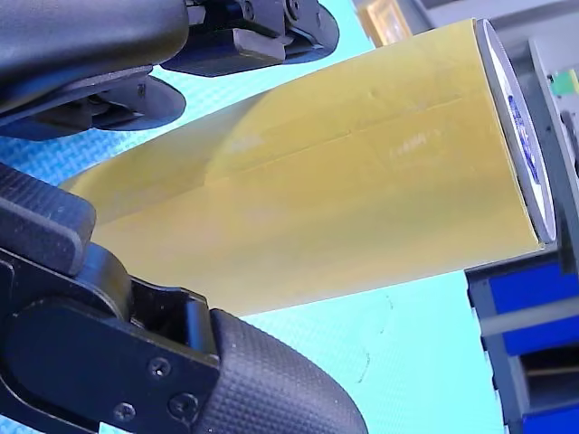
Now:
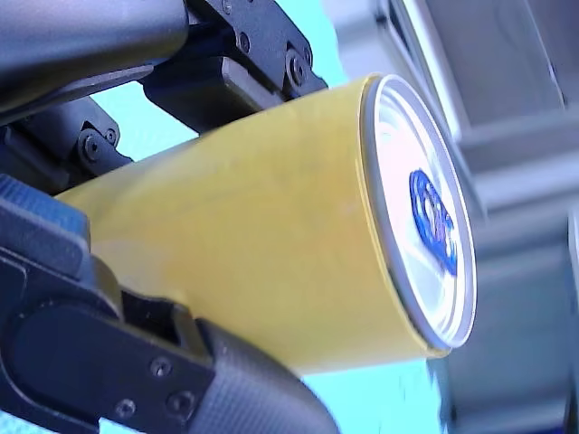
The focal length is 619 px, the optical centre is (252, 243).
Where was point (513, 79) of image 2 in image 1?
out of view
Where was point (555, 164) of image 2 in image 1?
out of view
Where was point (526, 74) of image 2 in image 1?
out of view
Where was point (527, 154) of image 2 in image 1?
out of view
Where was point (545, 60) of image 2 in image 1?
out of view
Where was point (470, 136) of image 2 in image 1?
out of view
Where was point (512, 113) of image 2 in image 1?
out of view
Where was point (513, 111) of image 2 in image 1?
out of view
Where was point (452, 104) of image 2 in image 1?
out of view
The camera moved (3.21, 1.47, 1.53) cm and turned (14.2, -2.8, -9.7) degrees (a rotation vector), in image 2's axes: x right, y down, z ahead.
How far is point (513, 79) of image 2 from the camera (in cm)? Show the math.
In image 1: out of view, so can't triangulate
Depth by eye ≈ 210.2 cm
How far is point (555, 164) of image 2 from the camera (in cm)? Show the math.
In image 1: out of view, so can't triangulate
Depth by eye ≈ 210.8 cm
